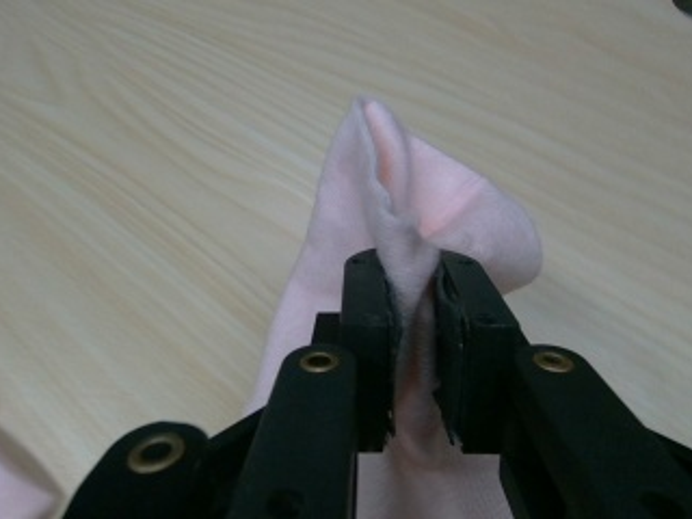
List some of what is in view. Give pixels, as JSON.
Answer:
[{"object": "pink cloth", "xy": [403, 195]}]

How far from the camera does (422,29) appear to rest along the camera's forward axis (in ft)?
0.805

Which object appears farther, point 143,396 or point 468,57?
point 468,57

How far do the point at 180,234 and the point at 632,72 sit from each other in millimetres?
221

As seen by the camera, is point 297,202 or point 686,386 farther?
point 297,202

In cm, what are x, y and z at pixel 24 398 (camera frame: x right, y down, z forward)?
(-11.5, 5.0, 17.3)

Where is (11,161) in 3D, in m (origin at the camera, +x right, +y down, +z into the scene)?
(-0.159, -0.047, 0.230)

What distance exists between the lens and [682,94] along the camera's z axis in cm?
20.8

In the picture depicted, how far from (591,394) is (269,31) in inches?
9.98

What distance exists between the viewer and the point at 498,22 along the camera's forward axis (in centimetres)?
24.2

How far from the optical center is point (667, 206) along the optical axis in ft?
0.597

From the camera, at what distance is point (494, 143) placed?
205 millimetres

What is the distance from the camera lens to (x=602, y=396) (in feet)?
0.193

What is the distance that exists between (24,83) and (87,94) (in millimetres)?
40

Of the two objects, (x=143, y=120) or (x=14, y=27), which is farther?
(x=14, y=27)

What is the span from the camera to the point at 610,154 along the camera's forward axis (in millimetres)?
196

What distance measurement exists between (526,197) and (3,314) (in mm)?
214

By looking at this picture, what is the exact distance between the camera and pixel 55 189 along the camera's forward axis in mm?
219
